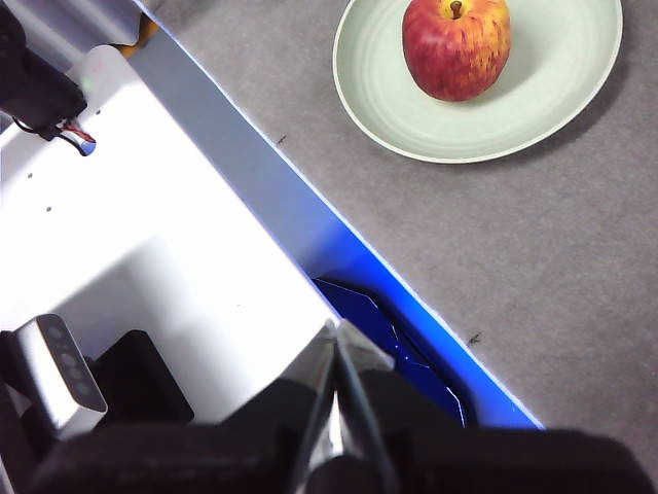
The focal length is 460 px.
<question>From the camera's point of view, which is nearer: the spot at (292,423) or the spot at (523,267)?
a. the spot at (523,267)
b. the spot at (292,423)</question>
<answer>b</answer>
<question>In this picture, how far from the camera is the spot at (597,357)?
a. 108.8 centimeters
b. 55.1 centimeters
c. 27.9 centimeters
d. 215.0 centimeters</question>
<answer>c</answer>
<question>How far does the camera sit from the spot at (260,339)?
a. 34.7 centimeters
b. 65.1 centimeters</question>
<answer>a</answer>
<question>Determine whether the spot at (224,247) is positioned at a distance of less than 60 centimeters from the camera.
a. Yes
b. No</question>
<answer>a</answer>
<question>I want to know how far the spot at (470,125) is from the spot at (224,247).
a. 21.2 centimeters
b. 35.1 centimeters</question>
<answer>a</answer>
